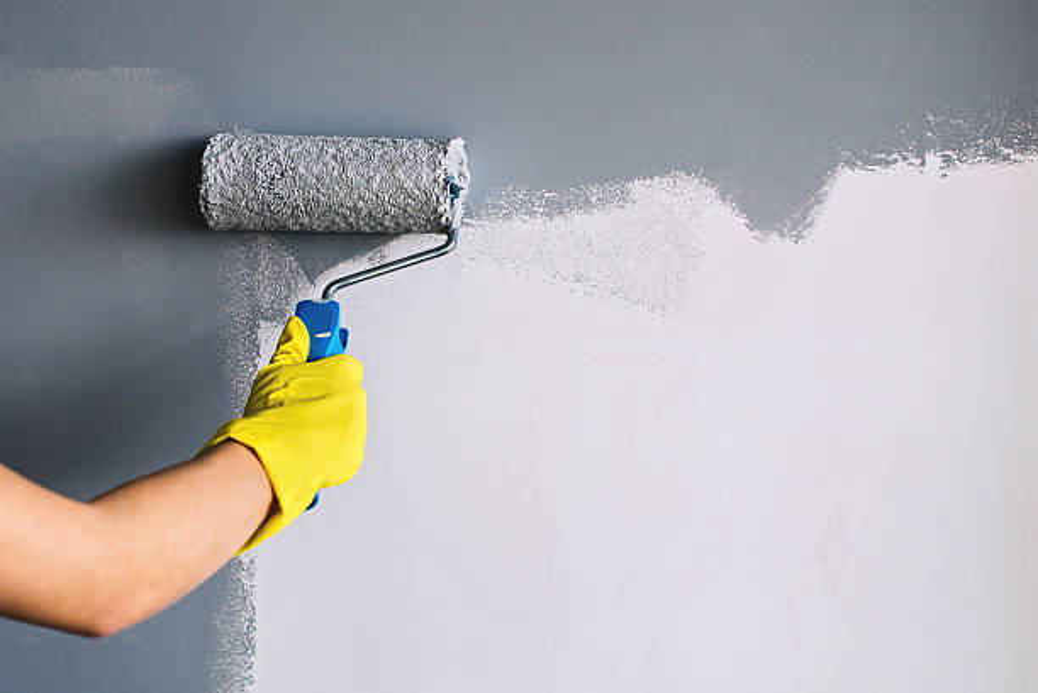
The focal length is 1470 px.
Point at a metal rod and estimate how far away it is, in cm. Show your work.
Position in the image: (392, 265)
Endpoints: (321, 293), (457, 239)
Apparent size = √((457 - 321)² + (293 - 239)²) = 146 px
Actual size ≈ 10.8 cm
Distance = focal length · actual size / apparent size = 1470 · 10.8 / 146 = 108.7 cm
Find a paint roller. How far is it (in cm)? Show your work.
Position in the image: (334, 202)
Endpoints: (199, 192), (463, 209)
Apparent size = √((463 - 199)² + (209 - 192)²) = 265 px
Actual size ≈ 19.0 cm
Distance = focal length · actual size / apparent size = 1470 · 19.0 / 265 = 105.4 cm
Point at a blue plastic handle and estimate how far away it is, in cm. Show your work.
Position in the image: (323, 338)
Endpoints: (314, 507), (323, 302)
Apparent size = √((323 - 314)² + (507 - 302)²) = 205 px
Actual size ≈ 14.5 cm
Distance = focal length · actual size / apparent size = 1470 · 14.5 / 205 = 104.0 cm
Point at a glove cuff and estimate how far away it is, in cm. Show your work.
Position in the image: (277, 482)
Endpoints: (238, 419), (287, 526)
Apparent size = √((287 - 238)² + (526 - 419)²) = 118 px
Actual size ≈ 7.2 cm
Distance = focal length · actual size / apparent size = 1470 · 7.2 / 118 = 89.7 cm
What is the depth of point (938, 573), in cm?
110.8
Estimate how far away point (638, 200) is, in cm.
111.4
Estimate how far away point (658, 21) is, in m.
1.108
